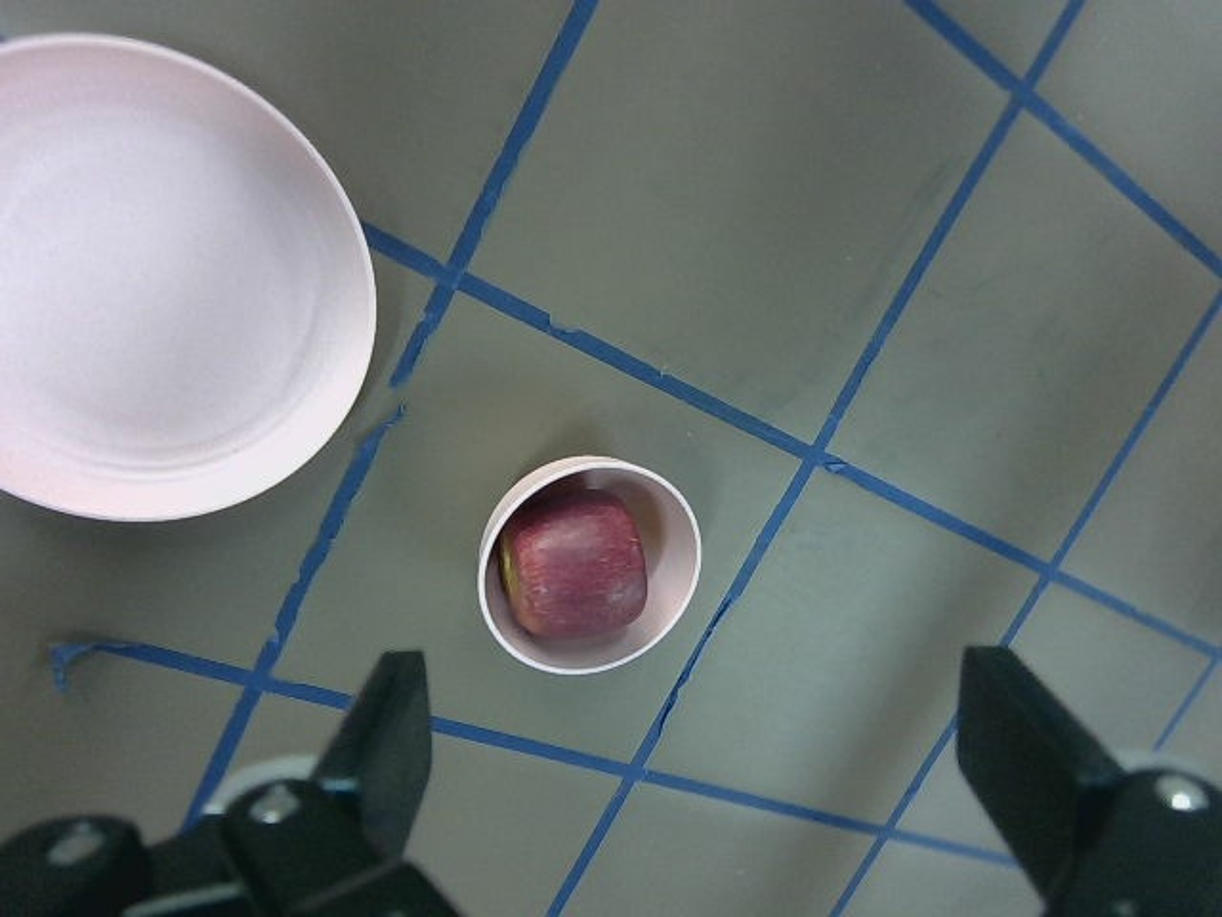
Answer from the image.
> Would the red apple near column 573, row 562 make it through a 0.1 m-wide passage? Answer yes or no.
yes
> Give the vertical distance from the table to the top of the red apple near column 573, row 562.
0.06 m
